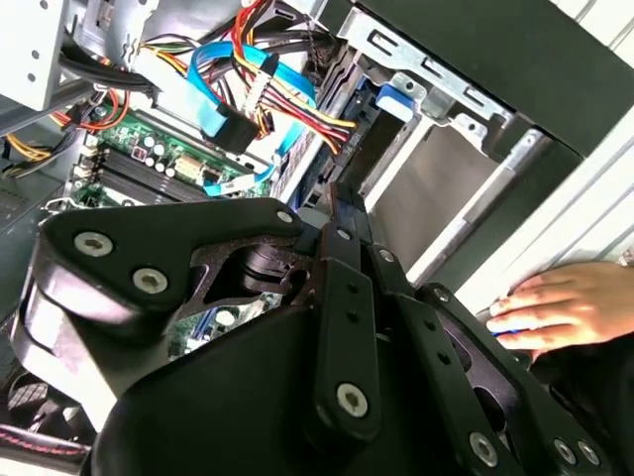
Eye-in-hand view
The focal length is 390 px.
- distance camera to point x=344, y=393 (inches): 2.6
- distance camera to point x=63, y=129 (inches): 11.2
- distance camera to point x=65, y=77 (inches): 10.1
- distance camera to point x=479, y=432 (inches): 2.8
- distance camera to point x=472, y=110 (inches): 6.9
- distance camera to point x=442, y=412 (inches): 2.8
